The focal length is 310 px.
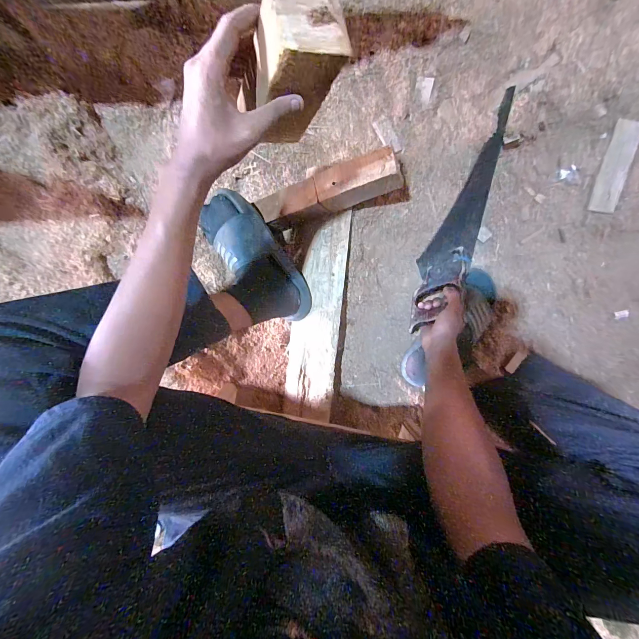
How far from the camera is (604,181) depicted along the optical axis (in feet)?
2.092

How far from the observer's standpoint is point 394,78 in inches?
23.02

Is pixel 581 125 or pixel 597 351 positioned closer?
pixel 581 125

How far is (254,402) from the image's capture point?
0.634 metres

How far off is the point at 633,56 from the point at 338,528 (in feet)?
3.156

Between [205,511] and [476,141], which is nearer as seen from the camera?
[205,511]

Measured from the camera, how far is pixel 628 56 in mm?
594

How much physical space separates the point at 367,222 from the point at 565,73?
468mm

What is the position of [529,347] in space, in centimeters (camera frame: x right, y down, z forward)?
(44.7, 5.9, 66.4)

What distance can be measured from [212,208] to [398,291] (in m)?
0.398

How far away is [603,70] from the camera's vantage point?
0.593 metres

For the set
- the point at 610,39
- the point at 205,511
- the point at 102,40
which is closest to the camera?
the point at 205,511

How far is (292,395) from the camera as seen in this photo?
637 millimetres

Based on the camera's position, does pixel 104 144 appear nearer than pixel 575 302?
Yes

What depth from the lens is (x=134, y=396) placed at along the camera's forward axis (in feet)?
0.972

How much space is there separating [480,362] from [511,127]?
458 millimetres

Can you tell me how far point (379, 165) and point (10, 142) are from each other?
703mm

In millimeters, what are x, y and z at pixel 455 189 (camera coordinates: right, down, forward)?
(274, -262, 627)

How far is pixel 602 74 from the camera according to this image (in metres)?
0.594

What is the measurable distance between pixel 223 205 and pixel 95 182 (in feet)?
0.901

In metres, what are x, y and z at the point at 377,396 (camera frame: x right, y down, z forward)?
(0.125, 0.165, 0.666)

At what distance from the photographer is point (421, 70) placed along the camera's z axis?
0.584 metres

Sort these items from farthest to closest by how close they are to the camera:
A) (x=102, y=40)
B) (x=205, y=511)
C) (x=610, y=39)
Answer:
(x=610, y=39)
(x=102, y=40)
(x=205, y=511)
